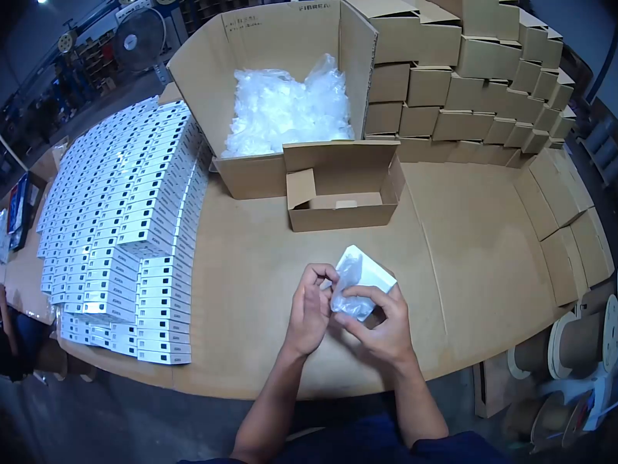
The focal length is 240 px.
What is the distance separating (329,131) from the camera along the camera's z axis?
0.474 m

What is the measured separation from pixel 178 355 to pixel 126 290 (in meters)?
0.163

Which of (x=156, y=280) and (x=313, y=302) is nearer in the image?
(x=313, y=302)

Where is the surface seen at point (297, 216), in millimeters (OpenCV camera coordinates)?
(-23, -33, 505)

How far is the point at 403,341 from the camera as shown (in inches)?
11.18

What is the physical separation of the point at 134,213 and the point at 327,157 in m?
0.397

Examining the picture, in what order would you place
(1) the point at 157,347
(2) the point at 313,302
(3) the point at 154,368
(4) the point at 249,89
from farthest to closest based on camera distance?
1. (4) the point at 249,89
2. (3) the point at 154,368
3. (1) the point at 157,347
4. (2) the point at 313,302

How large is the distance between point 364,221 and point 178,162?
430 mm

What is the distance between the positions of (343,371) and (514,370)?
4.531ft

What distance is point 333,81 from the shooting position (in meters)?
0.473

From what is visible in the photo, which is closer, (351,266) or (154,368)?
(351,266)

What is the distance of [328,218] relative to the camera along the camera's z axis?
49.9 centimetres

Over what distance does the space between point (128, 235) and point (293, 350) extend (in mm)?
351

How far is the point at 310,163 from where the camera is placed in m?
0.456

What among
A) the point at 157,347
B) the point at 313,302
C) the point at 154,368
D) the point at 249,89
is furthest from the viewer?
the point at 249,89

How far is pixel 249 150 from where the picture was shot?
0.462 metres

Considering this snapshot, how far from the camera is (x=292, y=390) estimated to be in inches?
11.89

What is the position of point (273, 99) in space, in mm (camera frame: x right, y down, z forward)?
(-83, -302, 483)

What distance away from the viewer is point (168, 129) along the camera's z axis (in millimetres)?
465

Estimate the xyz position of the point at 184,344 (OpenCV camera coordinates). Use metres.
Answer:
(-0.260, 0.231, 0.405)

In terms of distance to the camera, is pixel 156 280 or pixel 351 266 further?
pixel 156 280

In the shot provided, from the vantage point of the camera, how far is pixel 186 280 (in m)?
0.467

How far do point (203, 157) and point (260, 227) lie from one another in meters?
0.246
